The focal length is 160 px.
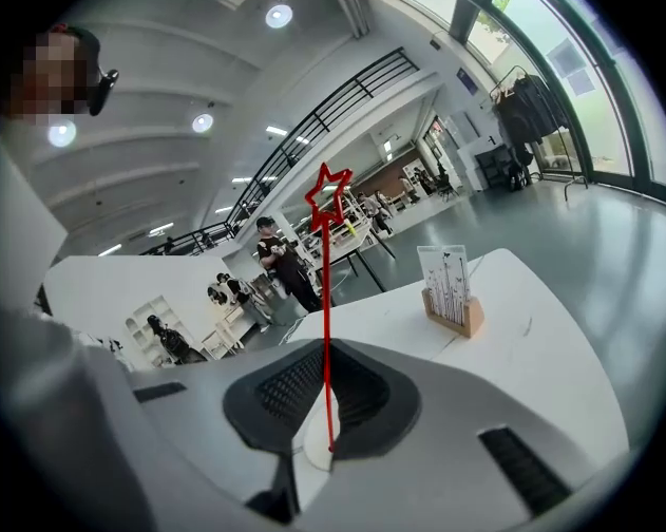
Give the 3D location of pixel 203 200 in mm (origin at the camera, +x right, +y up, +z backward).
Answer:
(-5798, 2939, -5614)

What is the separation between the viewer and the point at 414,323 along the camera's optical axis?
0.30 meters

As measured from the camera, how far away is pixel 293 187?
3952mm

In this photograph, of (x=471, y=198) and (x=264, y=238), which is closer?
(x=264, y=238)

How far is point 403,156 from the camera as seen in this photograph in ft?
15.08

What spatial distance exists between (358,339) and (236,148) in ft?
22.58

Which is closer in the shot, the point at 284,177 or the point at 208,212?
the point at 284,177

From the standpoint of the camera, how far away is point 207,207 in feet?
20.26

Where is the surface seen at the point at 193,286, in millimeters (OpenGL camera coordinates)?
(-3224, -492, -2975)

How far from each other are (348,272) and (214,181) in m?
6.63

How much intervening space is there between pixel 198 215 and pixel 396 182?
8.85 metres

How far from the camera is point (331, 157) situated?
3.33 m

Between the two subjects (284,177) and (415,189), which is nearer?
(284,177)

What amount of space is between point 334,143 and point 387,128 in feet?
6.40

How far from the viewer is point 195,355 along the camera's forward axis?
5.879 feet

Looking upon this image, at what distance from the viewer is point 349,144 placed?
3086 millimetres

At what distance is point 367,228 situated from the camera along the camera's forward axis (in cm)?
179.5
